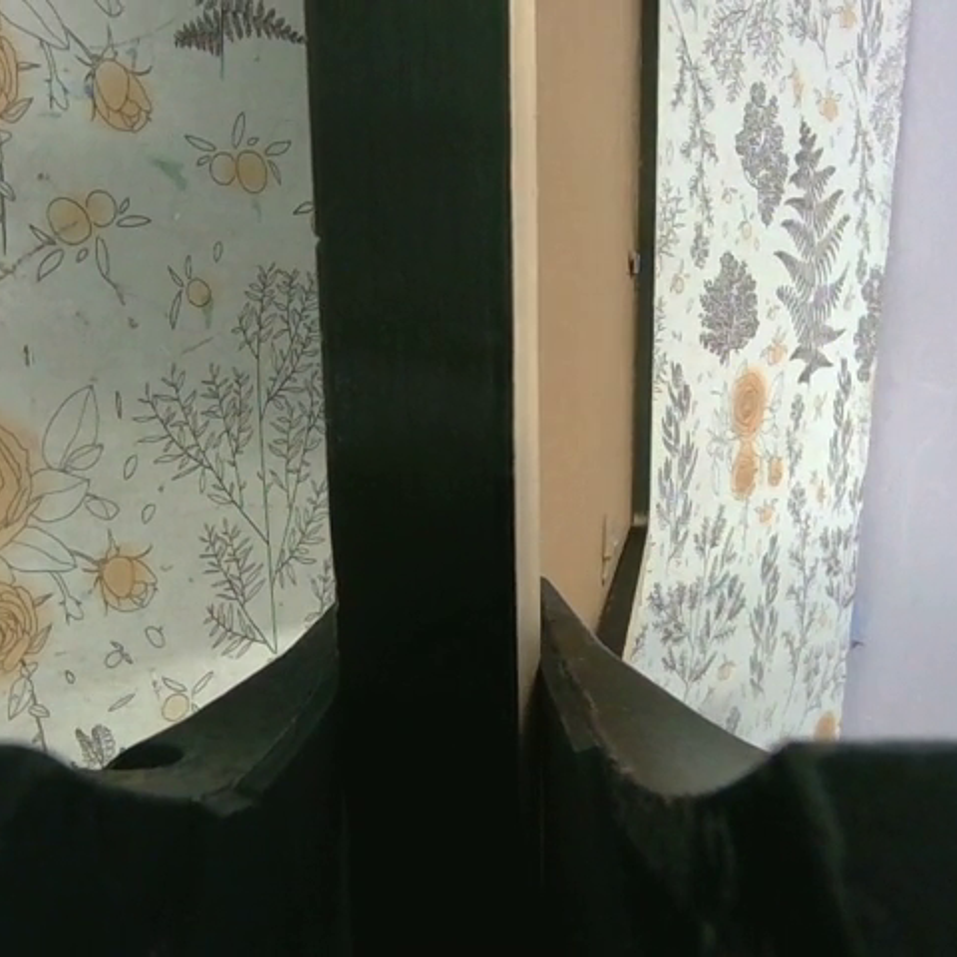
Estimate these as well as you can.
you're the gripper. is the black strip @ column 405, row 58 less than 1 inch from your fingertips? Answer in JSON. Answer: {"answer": false}
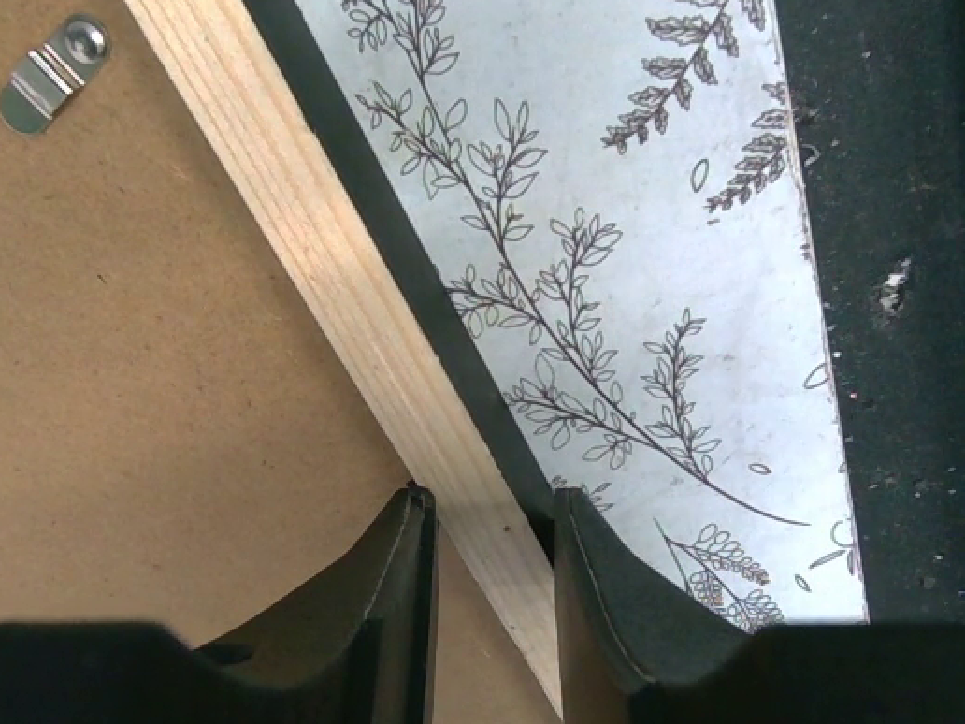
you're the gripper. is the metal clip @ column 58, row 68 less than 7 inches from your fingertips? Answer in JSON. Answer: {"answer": true}
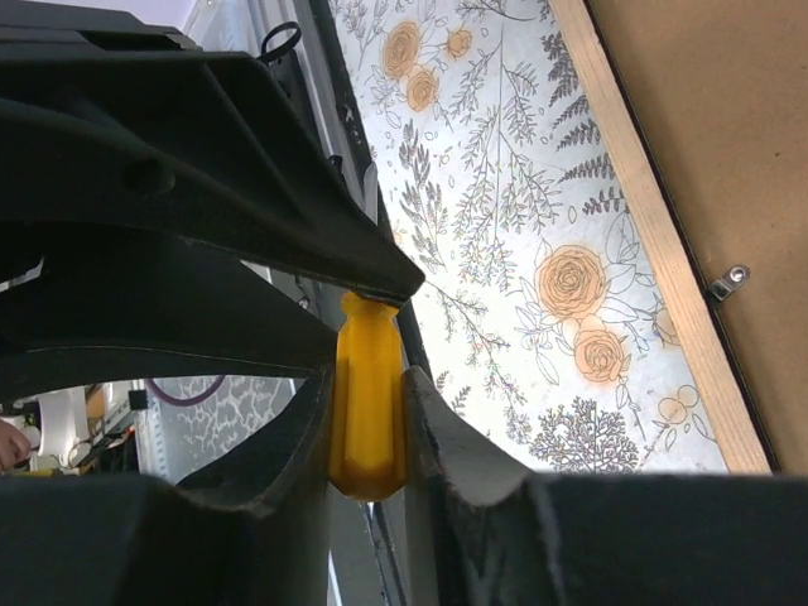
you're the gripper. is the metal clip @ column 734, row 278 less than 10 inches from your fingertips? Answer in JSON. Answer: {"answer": true}
